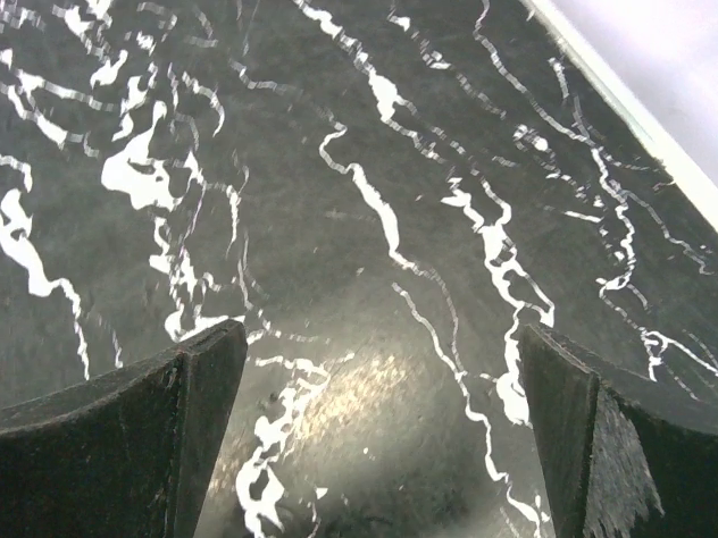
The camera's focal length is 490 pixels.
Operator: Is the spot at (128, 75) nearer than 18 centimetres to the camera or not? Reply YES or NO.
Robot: NO
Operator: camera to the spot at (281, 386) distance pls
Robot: 20.0 centimetres
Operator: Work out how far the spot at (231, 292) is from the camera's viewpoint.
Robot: 21.4 centimetres
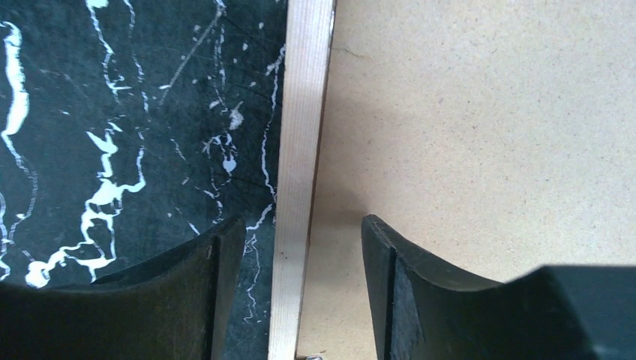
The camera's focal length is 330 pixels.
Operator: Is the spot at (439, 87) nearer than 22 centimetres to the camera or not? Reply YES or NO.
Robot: YES
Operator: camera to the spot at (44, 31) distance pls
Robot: 12.7 centimetres
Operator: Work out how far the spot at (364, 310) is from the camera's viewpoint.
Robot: 18.6 centimetres
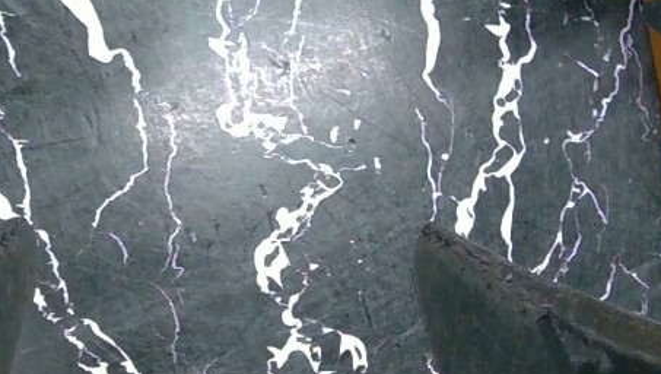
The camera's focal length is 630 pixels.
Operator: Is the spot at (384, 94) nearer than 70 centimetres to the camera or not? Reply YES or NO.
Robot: YES
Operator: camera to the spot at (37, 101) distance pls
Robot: 22.3 centimetres
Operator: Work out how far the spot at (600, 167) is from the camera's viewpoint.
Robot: 36.7 centimetres
